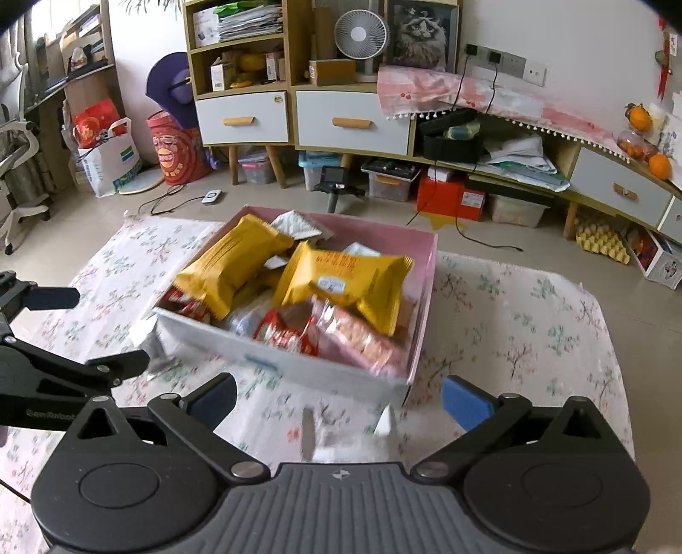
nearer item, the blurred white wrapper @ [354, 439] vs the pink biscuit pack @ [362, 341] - the blurred white wrapper
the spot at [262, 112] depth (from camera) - 0.89 m
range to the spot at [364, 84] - 0.80 m
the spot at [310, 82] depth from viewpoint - 0.83 m
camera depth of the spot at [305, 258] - 0.29 m
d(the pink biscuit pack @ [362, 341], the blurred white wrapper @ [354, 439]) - 0.08 m
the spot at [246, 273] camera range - 0.30 m
